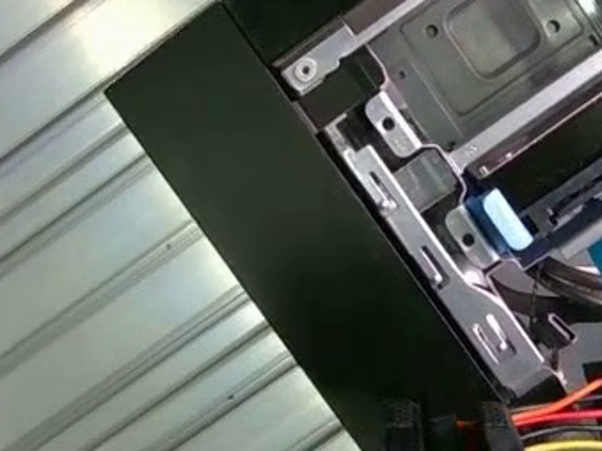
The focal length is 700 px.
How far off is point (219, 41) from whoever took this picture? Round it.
17 centimetres
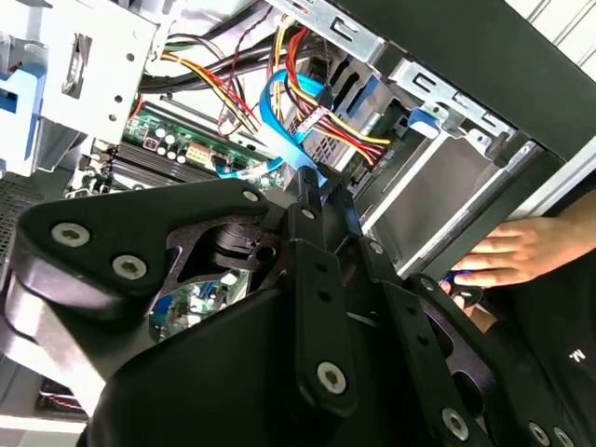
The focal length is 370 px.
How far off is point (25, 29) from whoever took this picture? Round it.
14 centimetres
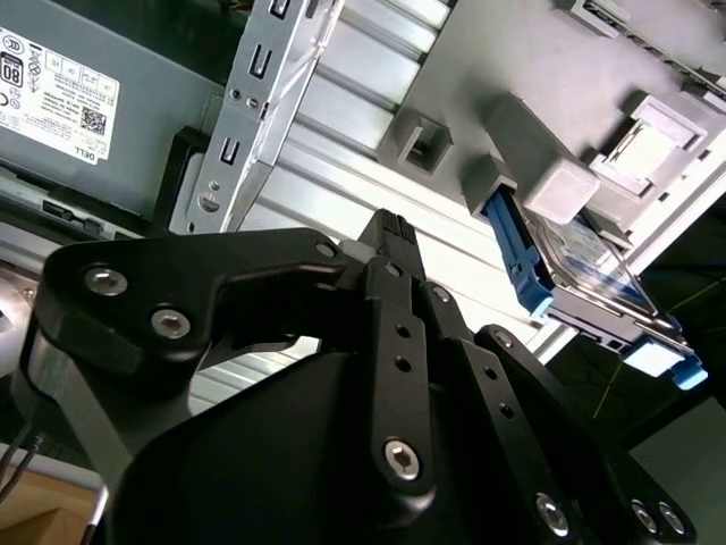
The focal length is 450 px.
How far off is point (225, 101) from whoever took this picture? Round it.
17 centimetres
